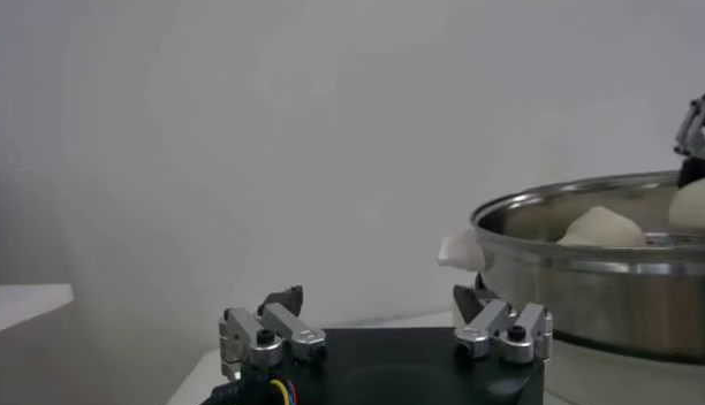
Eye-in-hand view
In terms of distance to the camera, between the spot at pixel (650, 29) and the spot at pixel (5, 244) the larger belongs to the spot at pixel (5, 244).
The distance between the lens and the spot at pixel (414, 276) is 26 in.
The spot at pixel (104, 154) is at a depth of 26 in.
